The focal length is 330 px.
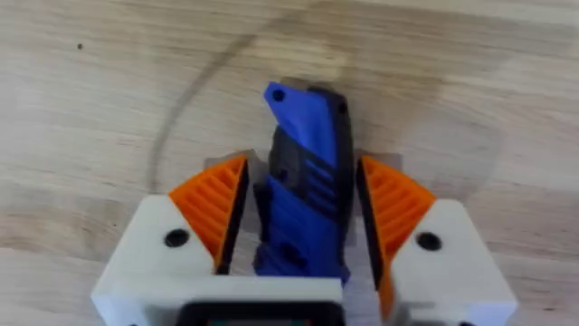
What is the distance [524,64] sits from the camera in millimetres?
192

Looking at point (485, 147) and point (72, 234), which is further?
point (72, 234)

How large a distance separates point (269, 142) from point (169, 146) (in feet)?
0.210

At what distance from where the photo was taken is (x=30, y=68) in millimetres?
206

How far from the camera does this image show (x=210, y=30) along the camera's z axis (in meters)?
0.197

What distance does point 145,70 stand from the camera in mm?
203

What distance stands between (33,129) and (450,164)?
0.267 metres

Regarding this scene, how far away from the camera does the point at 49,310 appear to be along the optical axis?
0.239 meters

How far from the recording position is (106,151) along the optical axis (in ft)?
0.703

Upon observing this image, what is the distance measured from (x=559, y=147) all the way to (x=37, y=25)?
0.326m

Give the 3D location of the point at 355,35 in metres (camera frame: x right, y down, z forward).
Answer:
(0.036, -0.072, 0.194)

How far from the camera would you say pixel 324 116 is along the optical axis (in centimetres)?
18.4

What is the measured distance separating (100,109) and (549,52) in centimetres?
27.2

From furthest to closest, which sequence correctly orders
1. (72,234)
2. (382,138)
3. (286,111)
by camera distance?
1. (72,234)
2. (382,138)
3. (286,111)

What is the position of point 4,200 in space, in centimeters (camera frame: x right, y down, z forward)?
(-19.6, 2.8, 22.4)

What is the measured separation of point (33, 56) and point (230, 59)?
0.405 ft

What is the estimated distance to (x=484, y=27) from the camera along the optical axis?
19.0cm

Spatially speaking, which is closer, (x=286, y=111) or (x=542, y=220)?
(x=286, y=111)

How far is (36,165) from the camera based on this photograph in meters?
0.218

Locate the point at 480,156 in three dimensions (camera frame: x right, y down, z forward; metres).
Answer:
(0.115, -0.001, 0.204)

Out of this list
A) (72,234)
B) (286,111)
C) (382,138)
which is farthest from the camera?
(72,234)

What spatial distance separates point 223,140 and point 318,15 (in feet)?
0.311
